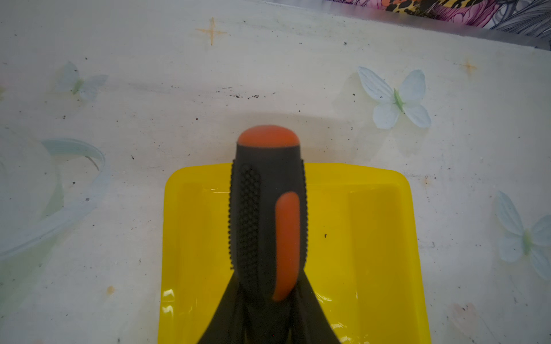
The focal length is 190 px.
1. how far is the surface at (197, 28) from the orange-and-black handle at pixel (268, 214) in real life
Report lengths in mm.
The distance is about 255 mm.
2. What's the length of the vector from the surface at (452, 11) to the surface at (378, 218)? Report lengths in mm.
371 mm or so.
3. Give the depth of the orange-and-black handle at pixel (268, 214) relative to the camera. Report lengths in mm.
Roughly 59 mm from the viewpoint.
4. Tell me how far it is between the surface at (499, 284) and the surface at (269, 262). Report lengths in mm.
It's about 347 mm.
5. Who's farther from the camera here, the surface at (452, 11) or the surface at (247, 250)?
The more distant is the surface at (452, 11).
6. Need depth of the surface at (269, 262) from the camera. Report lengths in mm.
I'd say 62 mm.
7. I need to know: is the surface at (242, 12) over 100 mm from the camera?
Yes.
